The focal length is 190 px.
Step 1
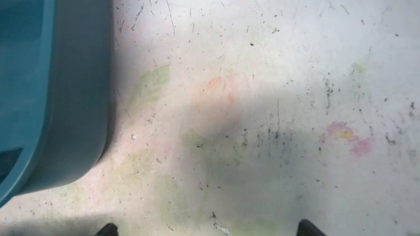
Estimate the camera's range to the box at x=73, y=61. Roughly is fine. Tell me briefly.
126 millimeters, roughly.
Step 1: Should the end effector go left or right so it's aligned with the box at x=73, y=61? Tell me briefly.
The box at x=73, y=61? left.
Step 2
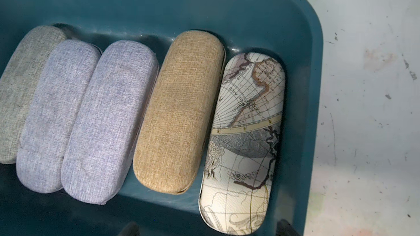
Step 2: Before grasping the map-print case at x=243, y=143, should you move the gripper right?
yep
